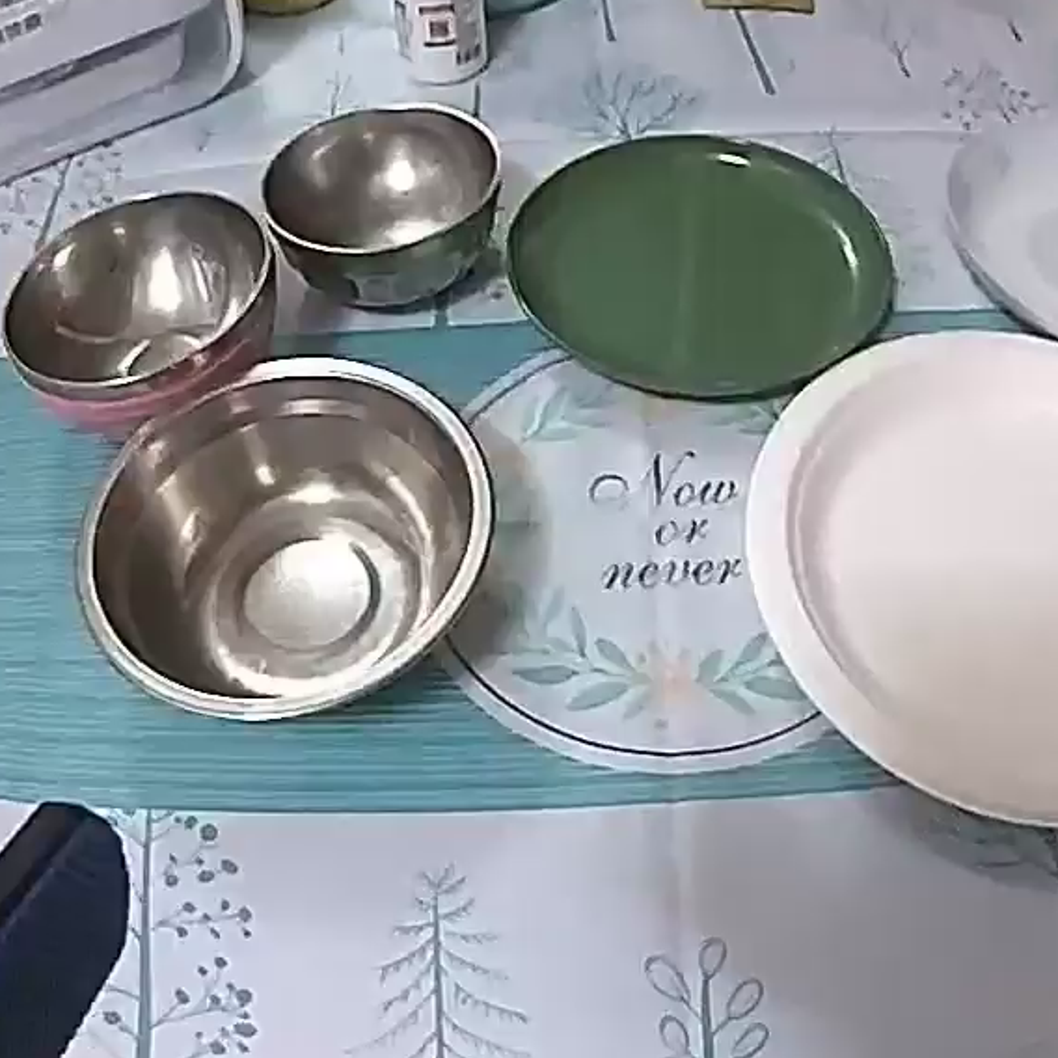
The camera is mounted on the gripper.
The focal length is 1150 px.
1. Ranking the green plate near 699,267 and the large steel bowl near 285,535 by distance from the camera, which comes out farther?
the green plate
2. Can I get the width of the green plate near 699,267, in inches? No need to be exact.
7 inches
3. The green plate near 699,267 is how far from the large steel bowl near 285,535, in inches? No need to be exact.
9 inches
